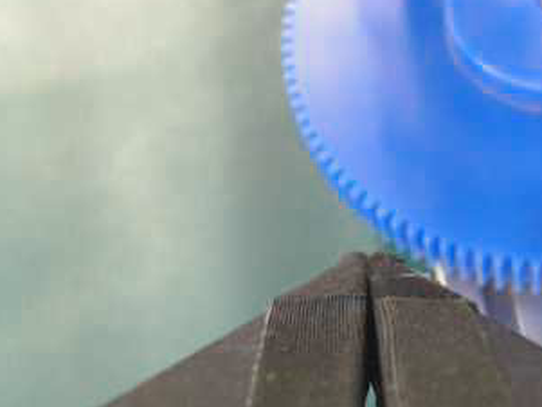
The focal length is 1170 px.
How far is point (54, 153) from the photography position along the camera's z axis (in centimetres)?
34.2

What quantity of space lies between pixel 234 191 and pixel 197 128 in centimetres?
2.5

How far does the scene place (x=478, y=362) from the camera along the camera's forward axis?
10.7cm

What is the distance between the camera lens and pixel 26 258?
327 mm

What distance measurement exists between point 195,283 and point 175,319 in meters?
0.01

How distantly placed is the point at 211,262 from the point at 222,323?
0.02 metres

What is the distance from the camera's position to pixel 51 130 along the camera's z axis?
13.61 inches

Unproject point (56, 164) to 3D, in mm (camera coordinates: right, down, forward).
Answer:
(-61, -11, 340)

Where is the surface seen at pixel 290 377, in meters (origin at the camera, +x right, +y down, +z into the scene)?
(0.002, 0.016, 0.108)

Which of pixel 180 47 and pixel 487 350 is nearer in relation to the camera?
pixel 487 350

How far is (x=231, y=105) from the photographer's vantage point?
335 mm

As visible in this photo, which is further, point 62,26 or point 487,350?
point 62,26

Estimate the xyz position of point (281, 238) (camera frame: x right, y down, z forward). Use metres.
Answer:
(0.003, 0.009, 0.310)

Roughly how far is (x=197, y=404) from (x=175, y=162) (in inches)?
9.13

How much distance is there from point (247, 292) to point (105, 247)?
44 mm

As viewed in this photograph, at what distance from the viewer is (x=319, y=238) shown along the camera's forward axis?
306mm

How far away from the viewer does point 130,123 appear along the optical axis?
34.1cm

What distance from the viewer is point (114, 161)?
1.102ft

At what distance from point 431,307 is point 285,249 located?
7.28 inches

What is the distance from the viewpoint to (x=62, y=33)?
0.36 m

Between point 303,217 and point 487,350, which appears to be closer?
point 487,350
